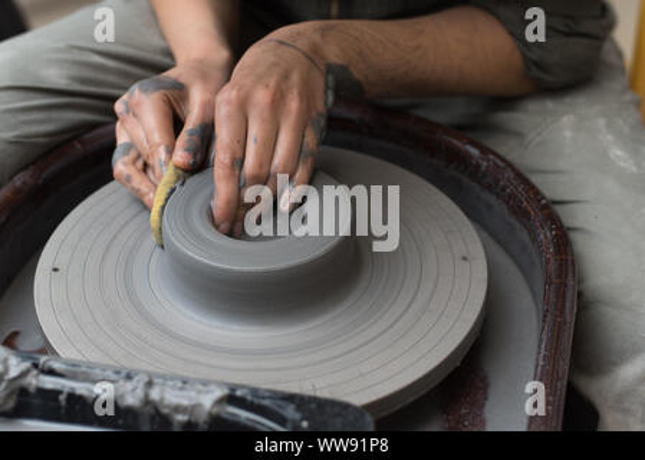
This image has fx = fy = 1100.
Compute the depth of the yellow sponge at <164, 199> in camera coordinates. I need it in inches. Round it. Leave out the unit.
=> 32
